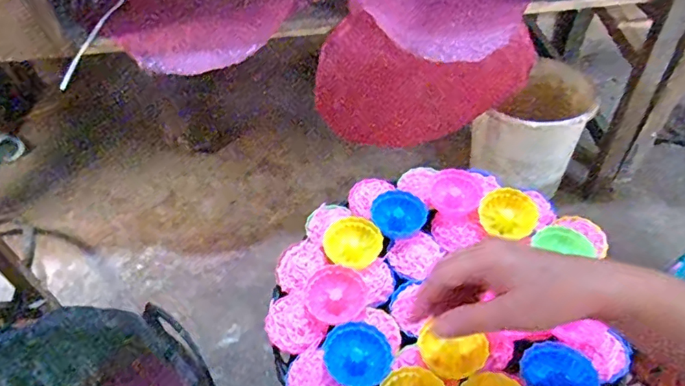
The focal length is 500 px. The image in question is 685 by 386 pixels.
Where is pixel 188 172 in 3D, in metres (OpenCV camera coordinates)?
(-0.395, -0.052, 1.278)

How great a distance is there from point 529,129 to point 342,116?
0.42 m

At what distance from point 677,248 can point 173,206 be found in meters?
1.10

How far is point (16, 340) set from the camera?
0.56 meters

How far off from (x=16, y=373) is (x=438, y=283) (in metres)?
0.52

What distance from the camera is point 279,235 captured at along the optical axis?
3.448ft

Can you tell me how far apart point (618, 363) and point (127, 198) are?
108.7 centimetres

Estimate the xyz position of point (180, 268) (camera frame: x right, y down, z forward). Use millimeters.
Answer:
(-342, 158, 1052)

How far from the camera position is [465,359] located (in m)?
0.45

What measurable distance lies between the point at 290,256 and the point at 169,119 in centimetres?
91.9

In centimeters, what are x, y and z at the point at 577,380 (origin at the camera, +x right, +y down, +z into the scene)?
(20.3, 16.2, 43.1)

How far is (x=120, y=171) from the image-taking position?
1.32 m

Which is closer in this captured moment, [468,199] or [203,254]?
[468,199]

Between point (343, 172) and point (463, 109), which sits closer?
point (463, 109)

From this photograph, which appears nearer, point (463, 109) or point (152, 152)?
point (463, 109)

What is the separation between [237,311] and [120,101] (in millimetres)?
698

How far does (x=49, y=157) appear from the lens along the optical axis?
4.405 ft

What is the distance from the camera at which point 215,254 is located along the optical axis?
42.77 inches

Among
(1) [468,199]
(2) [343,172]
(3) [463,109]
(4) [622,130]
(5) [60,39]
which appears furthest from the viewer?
(2) [343,172]

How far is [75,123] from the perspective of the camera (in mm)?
1342

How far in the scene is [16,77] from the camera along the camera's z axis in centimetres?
127.2

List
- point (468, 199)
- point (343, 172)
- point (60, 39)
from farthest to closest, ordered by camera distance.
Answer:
point (343, 172) > point (60, 39) > point (468, 199)

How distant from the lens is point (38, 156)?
133.3cm
